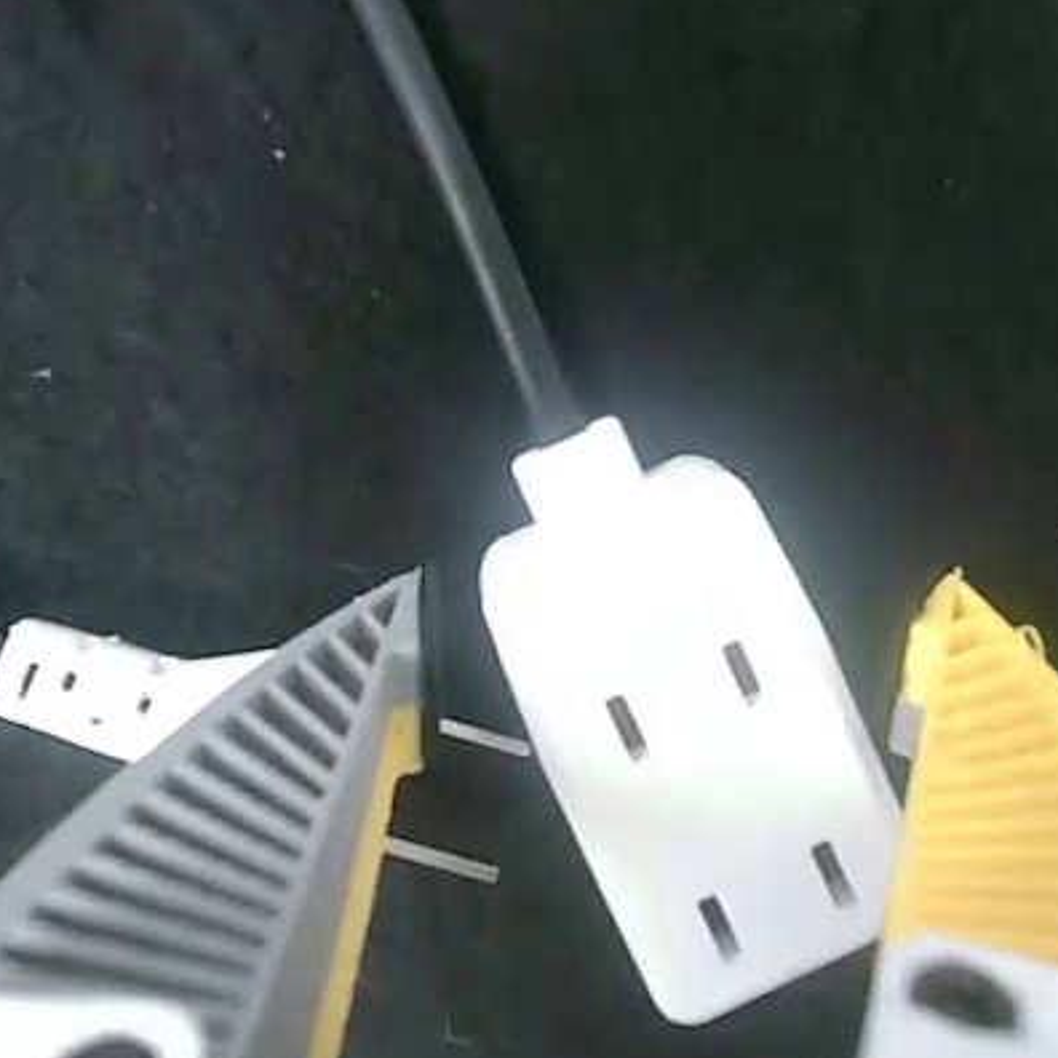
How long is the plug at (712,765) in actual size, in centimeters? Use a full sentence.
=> The longest measurement of the plug at (712,765) is around 5.3 cm.
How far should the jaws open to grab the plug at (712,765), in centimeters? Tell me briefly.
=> The estimated width of the plug at (712,765) is 2.8 cm.
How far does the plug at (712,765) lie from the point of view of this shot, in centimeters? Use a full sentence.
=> The image puts the plug at (712,765) at a depth of 10.9 cm.
